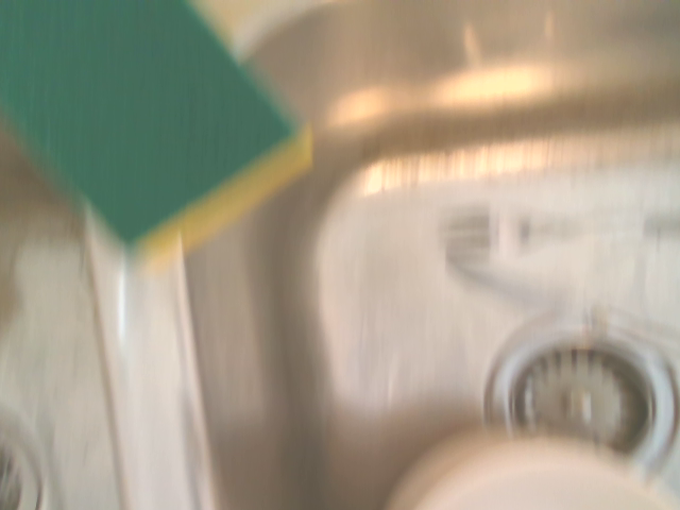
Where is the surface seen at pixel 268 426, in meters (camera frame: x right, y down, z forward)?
(-0.043, 0.106, 0.384)

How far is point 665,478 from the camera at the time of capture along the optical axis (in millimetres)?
384

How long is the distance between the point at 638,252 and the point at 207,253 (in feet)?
0.84

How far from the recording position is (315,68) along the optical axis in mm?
383

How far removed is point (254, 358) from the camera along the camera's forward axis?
38.4 cm

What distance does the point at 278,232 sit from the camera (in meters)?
0.38

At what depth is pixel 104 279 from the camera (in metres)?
0.39

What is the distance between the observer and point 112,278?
386 mm

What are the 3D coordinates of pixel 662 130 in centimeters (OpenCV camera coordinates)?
(18.9, -7.0, 38.3)

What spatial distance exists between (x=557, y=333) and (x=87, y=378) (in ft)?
0.92

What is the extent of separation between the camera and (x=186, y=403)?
38.4 cm

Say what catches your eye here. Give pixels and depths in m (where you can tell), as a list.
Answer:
- sponge [149,128]
- round drain strainer [581,395]: 0.385 m

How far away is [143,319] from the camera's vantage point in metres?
0.38

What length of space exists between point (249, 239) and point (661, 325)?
0.25 metres

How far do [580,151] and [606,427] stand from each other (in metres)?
0.16
